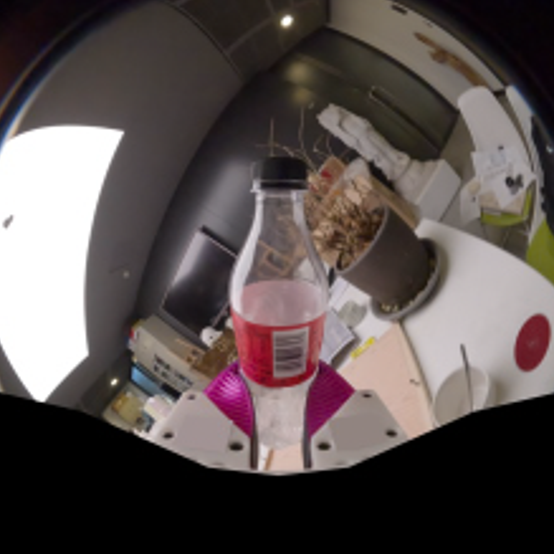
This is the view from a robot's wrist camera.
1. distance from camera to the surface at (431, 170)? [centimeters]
152.7
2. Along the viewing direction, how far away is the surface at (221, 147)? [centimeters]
241.0
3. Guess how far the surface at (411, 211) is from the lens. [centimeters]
73.3
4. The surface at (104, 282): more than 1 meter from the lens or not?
Yes
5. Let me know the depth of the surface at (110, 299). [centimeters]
250.5
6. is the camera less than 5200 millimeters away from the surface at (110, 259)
Yes
